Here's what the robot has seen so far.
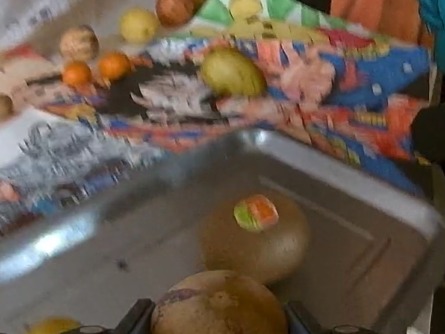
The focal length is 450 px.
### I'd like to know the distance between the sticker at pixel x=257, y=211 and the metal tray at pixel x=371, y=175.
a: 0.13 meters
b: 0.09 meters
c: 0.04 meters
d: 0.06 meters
a

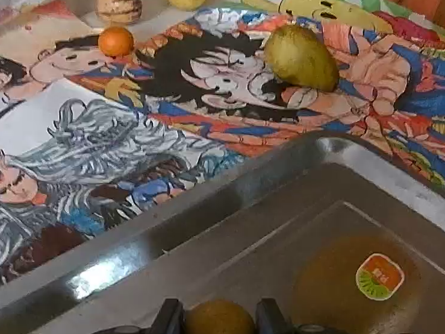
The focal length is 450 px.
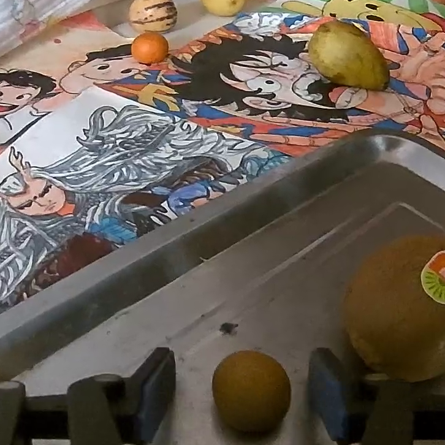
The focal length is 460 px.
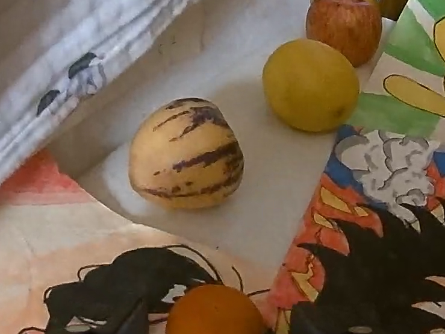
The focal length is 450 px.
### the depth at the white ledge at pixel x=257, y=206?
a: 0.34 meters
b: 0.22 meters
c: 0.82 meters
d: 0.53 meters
b

